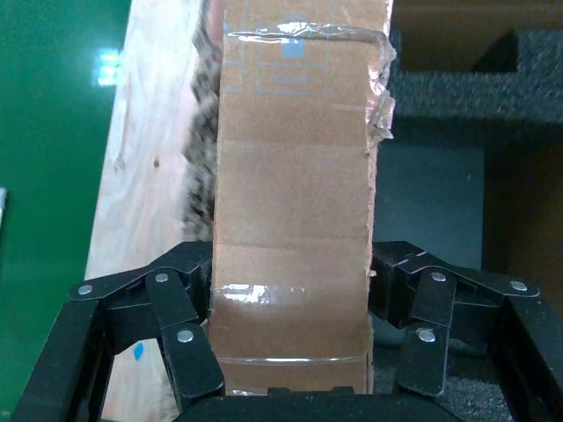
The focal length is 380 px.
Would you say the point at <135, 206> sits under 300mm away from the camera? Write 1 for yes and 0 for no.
0
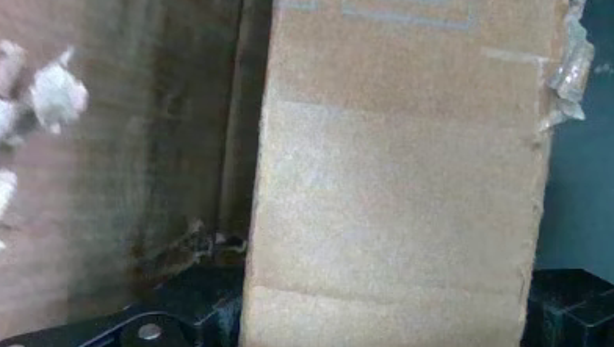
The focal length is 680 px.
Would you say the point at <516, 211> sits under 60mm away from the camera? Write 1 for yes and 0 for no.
0
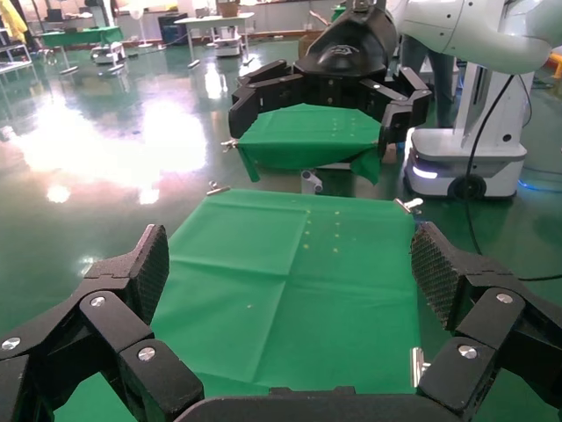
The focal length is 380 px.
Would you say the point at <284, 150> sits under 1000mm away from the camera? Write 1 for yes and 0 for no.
0
